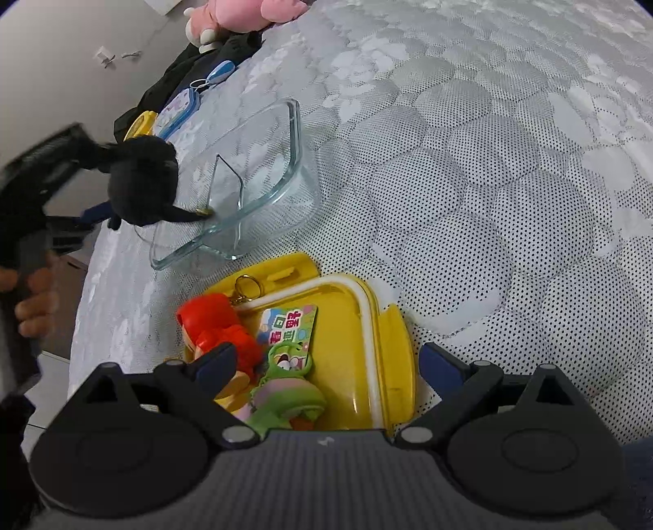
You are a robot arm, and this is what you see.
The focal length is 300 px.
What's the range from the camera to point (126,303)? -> Roughly 37.8 cm.
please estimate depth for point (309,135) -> Close to 30.2 cm.
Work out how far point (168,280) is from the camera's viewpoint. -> 33.2 cm, roughly.
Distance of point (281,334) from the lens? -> Point (281,334) sits about 20.9 cm away.
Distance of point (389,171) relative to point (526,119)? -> Approximately 12.5 cm.
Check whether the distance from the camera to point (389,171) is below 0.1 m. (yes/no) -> no
